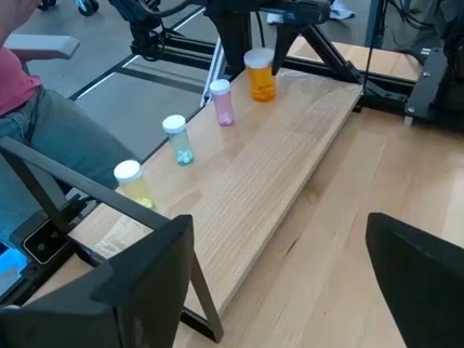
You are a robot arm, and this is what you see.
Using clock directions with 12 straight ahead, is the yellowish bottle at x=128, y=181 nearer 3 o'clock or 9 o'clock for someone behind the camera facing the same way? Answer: 9 o'clock
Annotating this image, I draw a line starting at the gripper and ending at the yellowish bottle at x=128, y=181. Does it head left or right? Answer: left
